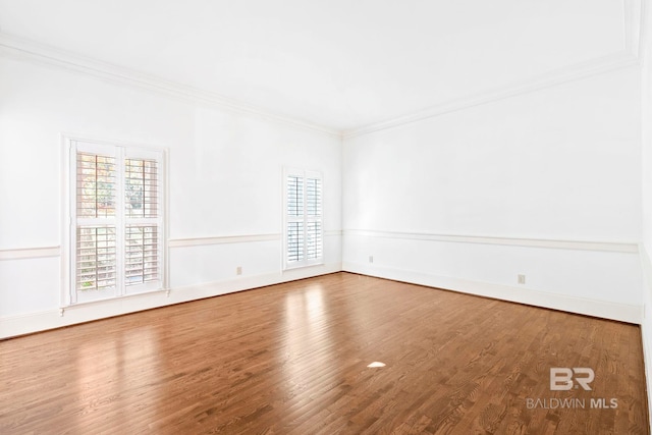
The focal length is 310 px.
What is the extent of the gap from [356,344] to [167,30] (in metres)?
3.40

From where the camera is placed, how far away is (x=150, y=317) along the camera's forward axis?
11.8ft

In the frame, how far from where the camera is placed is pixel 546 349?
269cm

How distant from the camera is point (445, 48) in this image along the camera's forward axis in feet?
10.4

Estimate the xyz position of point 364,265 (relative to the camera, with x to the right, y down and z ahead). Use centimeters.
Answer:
(75, 94, 602)

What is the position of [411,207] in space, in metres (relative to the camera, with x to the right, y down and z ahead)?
(1.46, -0.17, 5.27)

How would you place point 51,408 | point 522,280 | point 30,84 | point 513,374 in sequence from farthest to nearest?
point 522,280
point 30,84
point 513,374
point 51,408

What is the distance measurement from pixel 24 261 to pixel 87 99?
184cm

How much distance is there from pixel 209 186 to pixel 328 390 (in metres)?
3.32

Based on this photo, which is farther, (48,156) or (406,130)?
(406,130)

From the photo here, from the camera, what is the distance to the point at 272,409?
74.0 inches

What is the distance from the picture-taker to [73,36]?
2967 millimetres

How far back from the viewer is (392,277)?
5.52m

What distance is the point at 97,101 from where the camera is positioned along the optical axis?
11.5 feet

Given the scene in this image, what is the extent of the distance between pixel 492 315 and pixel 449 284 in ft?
3.79

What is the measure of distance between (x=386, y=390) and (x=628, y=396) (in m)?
1.55

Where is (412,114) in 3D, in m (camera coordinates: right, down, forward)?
(1.45, -1.73, 5.16)

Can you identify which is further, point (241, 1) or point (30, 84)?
point (30, 84)

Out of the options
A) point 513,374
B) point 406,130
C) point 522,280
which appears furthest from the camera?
point 406,130

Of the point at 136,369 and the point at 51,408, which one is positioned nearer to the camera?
the point at 51,408

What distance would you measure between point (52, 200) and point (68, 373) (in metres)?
1.86

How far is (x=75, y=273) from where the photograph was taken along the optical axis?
10.9 feet

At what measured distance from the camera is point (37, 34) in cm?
293
